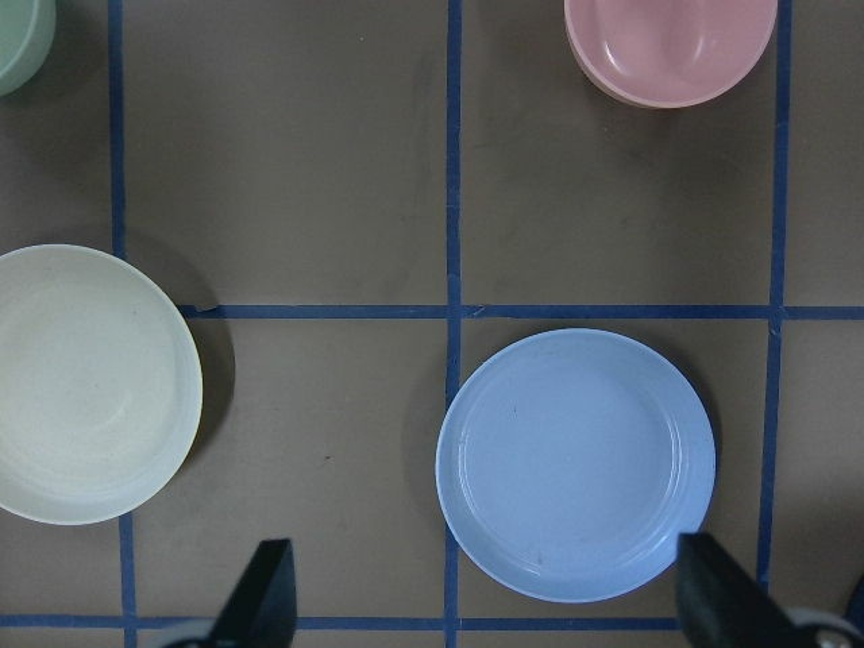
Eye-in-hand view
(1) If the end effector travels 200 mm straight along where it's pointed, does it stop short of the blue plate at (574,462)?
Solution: Yes.
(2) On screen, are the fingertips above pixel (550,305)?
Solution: No.
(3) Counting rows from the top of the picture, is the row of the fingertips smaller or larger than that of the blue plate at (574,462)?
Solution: Larger.
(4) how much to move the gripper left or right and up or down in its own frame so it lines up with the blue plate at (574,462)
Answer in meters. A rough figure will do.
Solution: right: 0.09 / down: 0.08
